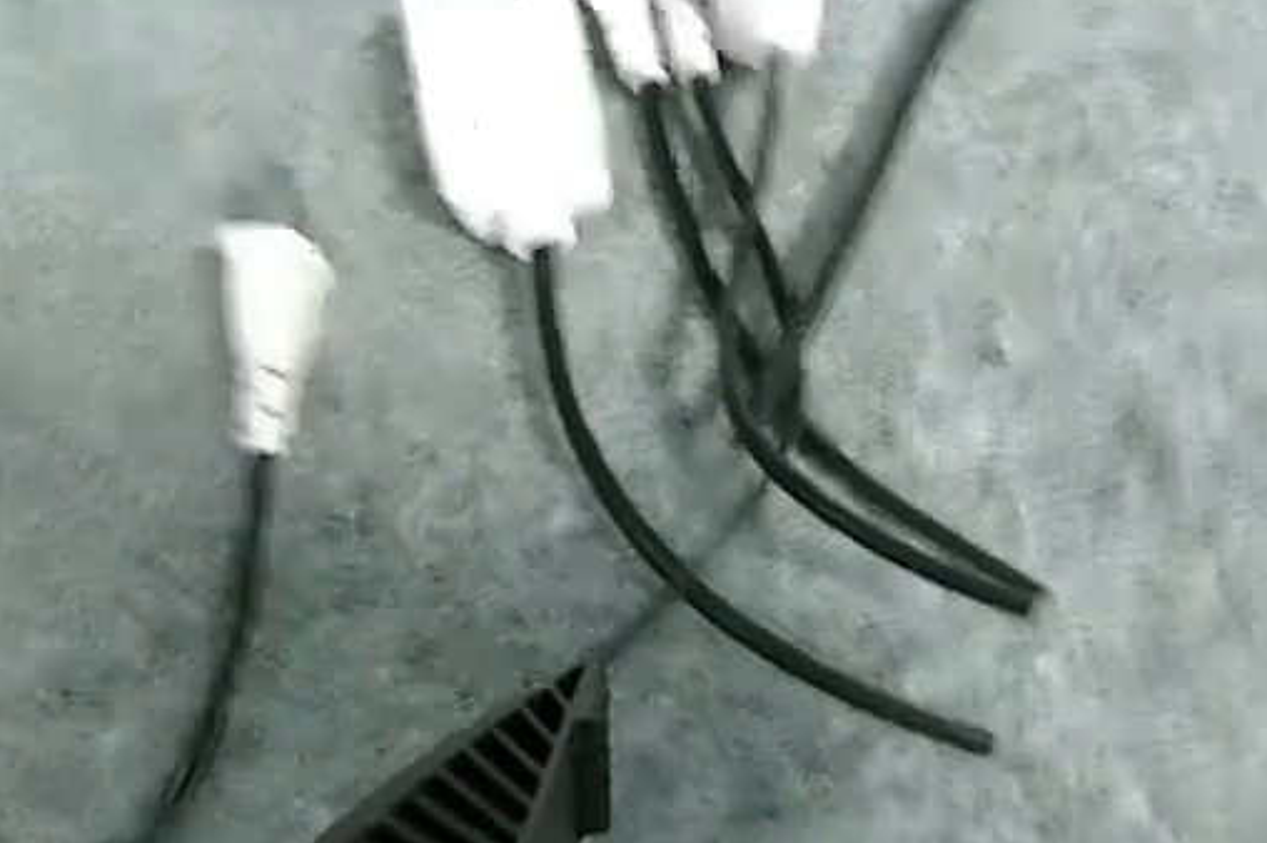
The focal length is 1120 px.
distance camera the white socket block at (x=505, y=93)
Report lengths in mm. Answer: 199
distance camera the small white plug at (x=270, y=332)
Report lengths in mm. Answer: 197
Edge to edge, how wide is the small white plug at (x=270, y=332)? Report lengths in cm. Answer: 1.8
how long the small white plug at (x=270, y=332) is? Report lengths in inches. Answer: 1.4
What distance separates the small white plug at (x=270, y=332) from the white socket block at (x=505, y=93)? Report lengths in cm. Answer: 5.9
